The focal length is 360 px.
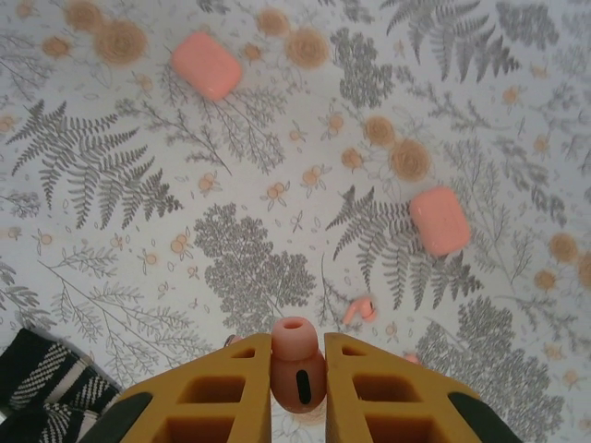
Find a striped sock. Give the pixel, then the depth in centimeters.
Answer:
(37,388), 28.4 centimeters

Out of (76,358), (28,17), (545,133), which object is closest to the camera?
(76,358)

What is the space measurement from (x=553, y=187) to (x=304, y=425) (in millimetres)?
331

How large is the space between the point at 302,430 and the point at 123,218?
0.240 m

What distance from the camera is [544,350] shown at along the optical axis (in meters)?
0.341

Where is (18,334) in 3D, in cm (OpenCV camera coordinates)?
(-22.2, 9.1, 28.8)

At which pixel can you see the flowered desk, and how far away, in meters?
[121,167], 0.320 meters

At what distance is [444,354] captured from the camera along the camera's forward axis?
0.331 m

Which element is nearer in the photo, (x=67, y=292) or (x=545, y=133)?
(x=67, y=292)

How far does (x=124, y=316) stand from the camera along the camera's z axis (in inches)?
12.05

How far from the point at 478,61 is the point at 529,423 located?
0.352 metres

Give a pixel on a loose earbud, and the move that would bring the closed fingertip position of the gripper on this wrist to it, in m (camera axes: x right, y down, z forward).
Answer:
(359,309), offset (0.055, 0.044, 0.225)

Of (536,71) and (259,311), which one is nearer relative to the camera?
(259,311)

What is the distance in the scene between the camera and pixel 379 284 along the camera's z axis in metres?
0.332

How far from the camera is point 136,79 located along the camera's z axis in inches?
13.00

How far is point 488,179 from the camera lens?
35.5 centimetres

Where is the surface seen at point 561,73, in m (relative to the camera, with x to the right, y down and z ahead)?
(0.277, -0.154, 0.377)

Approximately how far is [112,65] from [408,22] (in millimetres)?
290

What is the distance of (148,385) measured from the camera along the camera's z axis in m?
0.067

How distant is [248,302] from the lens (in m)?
0.318
